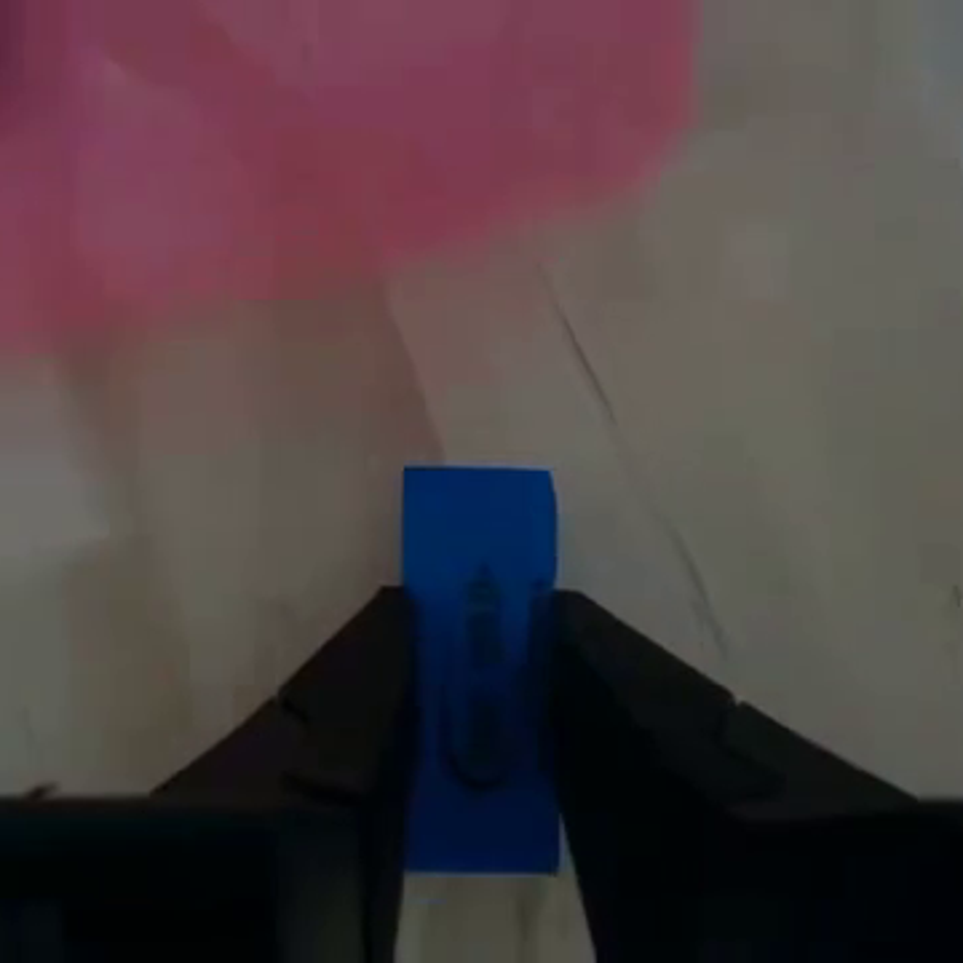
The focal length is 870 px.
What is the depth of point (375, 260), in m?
0.139
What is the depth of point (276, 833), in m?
0.034
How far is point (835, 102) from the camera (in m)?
0.149
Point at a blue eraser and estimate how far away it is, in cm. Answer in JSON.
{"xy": [480, 667], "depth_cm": 9.8}
